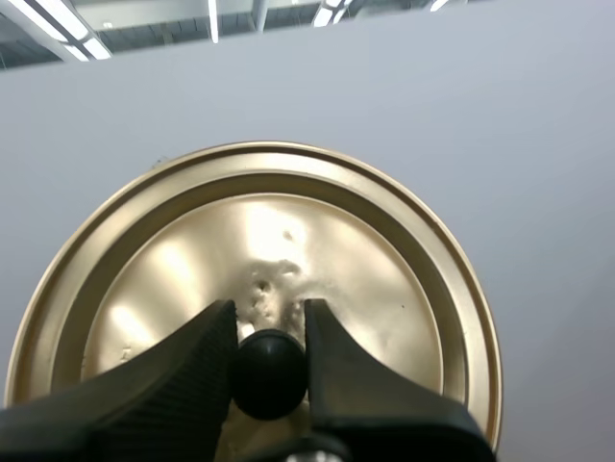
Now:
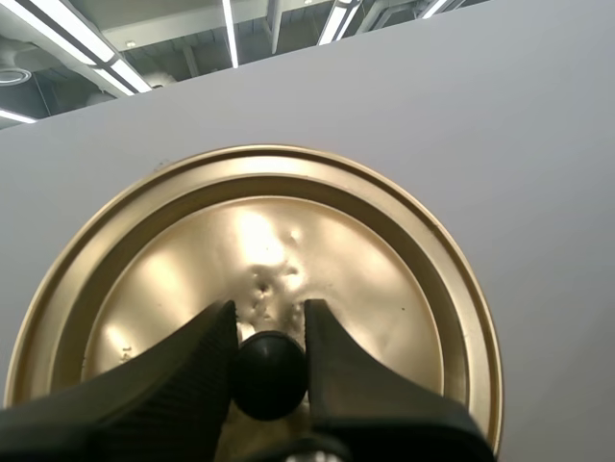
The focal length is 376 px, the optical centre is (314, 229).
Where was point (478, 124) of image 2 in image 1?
[459, 125]
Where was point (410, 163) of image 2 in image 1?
[390, 158]
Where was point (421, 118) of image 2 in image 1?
[404, 114]
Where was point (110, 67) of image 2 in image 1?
[82, 45]
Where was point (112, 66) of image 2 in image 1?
[85, 44]
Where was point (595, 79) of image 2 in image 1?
[573, 91]
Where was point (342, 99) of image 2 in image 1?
[324, 86]
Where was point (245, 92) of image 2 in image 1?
[222, 69]
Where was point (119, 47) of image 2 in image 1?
[94, 26]
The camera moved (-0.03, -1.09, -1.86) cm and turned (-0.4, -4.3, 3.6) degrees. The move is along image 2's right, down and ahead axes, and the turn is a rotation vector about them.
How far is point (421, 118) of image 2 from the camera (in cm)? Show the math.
Same point in image 1: (404, 114)
Lens distortion: small
Without the rotation = (404, 114) rotated by (0.4, 4.3, -3.6) degrees = (427, 102)
Parallax in y = 102 - 118 = -16 px
Pixels from centre = 102 - 229 = -127 px
Depth = (focal length * move down - pixels from centre * move ahead) / parallax = (376 * (-1.09) - (-127) * (-1.86)) / (-16) = (-409.84 - 236.22) / (-16) = -646.06 / (-16) = 40.4 cm
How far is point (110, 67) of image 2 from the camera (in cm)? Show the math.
Same point in image 1: (82, 45)
Lens distortion: small
Without the rotation = (82, 45) rotated by (0.4, 4.3, -3.6) degrees = (108, 63)
Parallax in y = 63 - 67 = -4 px, too small to triangulate
Depth ~ 245.9 cm
